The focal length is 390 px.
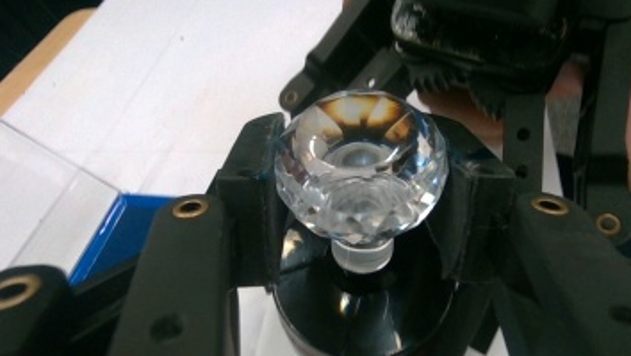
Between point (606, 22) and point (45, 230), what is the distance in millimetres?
346

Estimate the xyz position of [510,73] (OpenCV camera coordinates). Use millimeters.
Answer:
(52, -28, 100)

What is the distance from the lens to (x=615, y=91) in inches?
3.47

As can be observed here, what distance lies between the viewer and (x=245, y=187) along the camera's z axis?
0.08 metres

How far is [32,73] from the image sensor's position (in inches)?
18.47

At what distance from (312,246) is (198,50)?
0.34m

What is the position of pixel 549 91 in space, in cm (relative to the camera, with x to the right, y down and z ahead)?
(7.0, -2.6, 11.1)

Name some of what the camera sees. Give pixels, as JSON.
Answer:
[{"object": "clear faceted crystal knob", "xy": [360, 166]}]

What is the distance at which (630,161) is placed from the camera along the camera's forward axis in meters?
0.09

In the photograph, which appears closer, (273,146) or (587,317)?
(587,317)

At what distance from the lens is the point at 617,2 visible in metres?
0.09

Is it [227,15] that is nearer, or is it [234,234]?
[234,234]

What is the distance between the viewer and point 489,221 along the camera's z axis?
7.6cm

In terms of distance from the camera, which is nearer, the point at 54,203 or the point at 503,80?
the point at 503,80

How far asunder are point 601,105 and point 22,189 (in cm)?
39.1

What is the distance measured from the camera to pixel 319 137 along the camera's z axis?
0.08 metres

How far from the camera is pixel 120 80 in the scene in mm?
391

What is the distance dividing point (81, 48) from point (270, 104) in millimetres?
285
